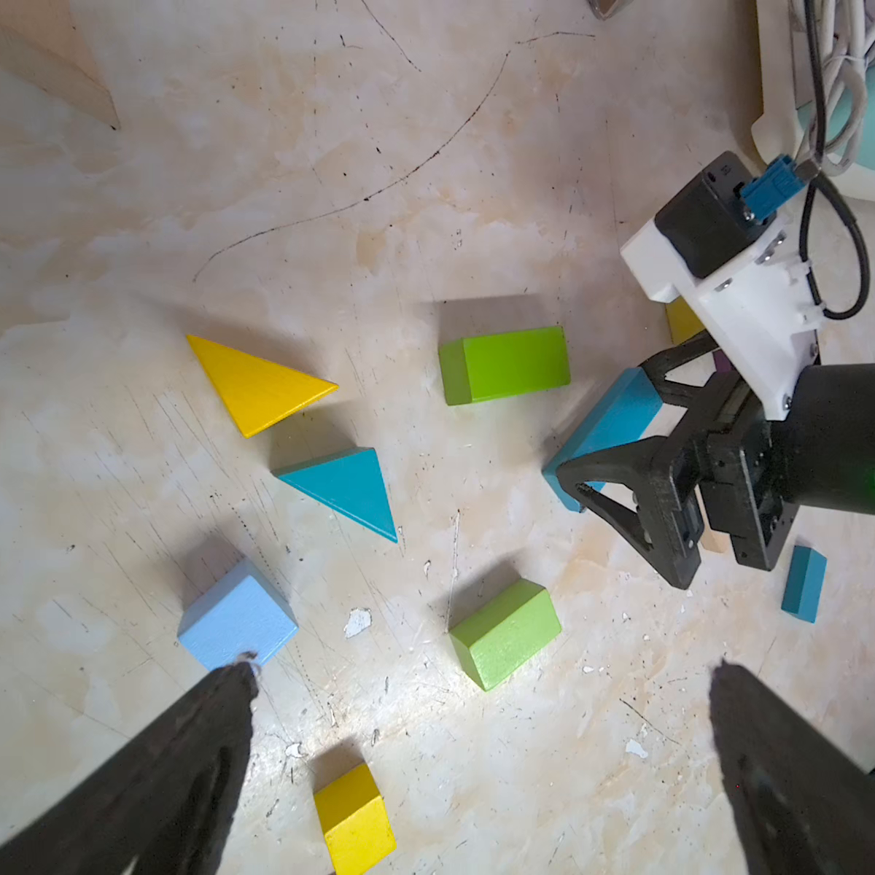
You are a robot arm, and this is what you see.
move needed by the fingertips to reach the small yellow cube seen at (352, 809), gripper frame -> 50 millimeters to the left; 141 millimeters down; 51 millimeters forward
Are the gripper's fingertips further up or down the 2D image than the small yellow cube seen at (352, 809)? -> up
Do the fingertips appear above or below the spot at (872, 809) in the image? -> above
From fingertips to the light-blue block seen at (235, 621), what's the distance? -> 122 millimeters
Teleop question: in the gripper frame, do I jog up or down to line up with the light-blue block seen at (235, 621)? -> down
